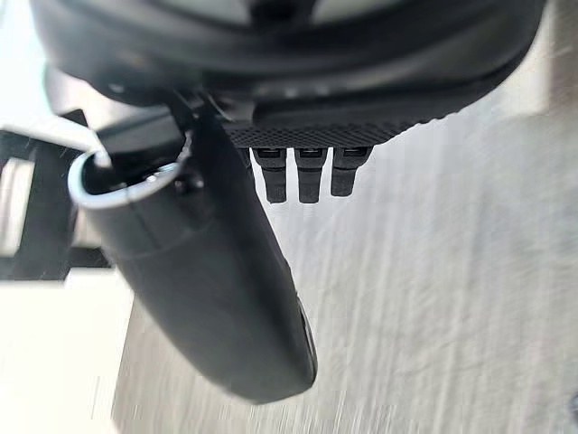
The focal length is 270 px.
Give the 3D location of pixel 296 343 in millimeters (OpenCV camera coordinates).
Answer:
(1, 31, 69)

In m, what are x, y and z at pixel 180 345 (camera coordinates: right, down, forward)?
(-0.024, 0.027, 0.059)

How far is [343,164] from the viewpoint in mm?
137

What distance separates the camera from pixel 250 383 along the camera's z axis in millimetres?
67

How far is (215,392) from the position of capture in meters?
0.859

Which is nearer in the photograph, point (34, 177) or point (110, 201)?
point (110, 201)

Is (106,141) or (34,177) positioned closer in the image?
(106,141)

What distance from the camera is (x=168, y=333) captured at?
0.057 m

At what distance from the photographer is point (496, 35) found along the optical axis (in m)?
0.048

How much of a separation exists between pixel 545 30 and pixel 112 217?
0.501m

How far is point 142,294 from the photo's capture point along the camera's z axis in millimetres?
51

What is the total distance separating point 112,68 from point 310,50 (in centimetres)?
3.2

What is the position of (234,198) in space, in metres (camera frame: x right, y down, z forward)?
(-0.011, -0.004, 0.050)

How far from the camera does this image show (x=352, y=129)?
0.235ft

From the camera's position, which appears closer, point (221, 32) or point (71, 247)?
point (221, 32)

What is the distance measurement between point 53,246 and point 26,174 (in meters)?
0.231

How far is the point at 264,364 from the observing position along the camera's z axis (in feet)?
0.210

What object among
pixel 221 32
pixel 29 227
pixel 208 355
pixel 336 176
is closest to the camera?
pixel 221 32

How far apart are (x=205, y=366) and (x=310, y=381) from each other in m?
0.031

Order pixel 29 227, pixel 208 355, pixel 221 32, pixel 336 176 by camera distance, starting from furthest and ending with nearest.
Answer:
pixel 29 227
pixel 336 176
pixel 208 355
pixel 221 32

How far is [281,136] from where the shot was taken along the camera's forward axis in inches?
3.06
